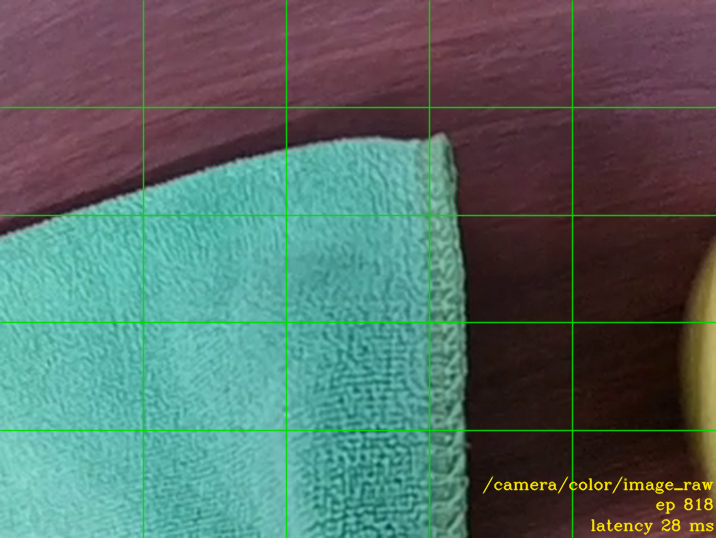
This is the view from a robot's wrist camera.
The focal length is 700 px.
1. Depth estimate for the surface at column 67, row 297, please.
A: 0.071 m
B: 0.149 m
B
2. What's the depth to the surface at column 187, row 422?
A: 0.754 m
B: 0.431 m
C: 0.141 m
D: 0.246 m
C
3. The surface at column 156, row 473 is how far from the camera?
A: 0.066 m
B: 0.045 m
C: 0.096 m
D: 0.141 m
D
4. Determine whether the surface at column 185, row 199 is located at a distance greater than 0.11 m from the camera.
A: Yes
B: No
A
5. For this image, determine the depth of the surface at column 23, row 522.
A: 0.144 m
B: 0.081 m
A
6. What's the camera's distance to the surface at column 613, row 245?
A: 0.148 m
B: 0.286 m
A
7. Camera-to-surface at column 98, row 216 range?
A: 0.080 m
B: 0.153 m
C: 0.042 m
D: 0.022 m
B
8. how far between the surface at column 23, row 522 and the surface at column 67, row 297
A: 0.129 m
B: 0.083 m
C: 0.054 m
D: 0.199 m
C
